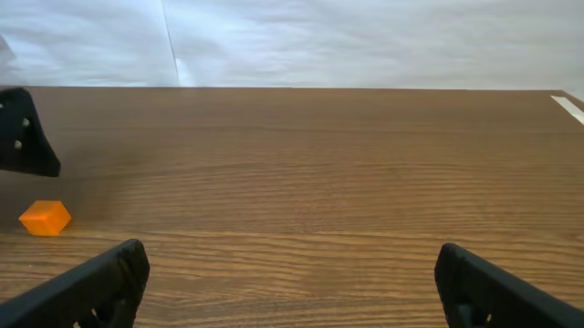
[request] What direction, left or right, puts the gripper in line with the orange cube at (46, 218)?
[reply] left
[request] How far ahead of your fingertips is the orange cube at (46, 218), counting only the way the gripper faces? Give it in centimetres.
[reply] 15.9
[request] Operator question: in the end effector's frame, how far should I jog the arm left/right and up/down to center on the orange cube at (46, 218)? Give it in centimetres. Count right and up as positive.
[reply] [-24.8, -11.2]
